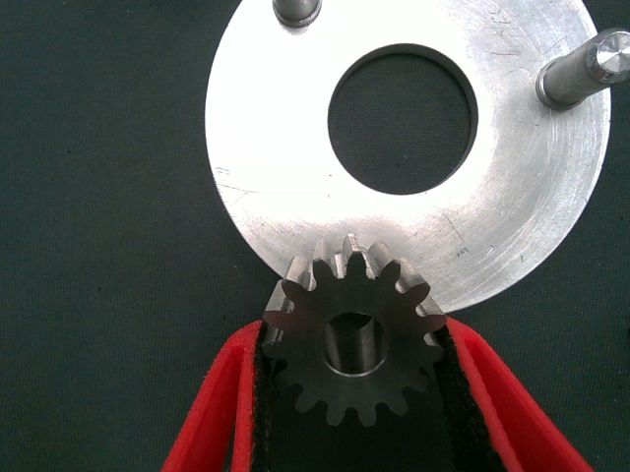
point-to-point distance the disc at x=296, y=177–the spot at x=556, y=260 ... 9.8 centimeters
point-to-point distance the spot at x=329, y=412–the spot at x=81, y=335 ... 11.6 centimeters
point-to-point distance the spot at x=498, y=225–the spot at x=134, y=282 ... 13.7 centimeters
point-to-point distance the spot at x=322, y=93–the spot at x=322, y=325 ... 8.6 centimeters
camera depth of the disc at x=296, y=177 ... 13.5 centimeters
